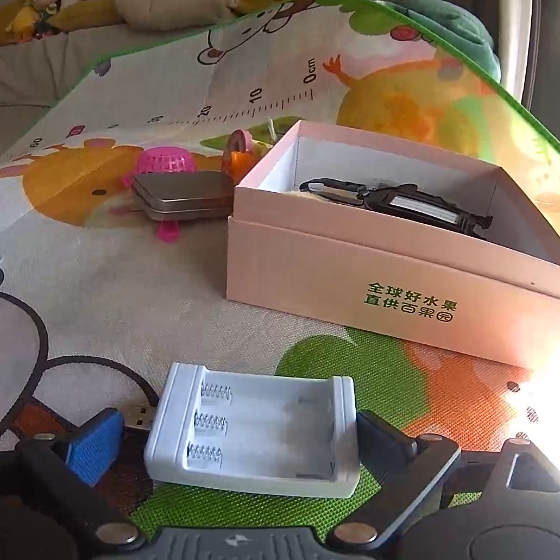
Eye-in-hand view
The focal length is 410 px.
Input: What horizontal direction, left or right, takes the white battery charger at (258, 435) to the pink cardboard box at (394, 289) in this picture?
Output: Right
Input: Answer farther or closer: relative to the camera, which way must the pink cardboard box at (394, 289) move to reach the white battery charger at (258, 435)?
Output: Closer
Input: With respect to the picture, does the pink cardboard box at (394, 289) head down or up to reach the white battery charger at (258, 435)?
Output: Down
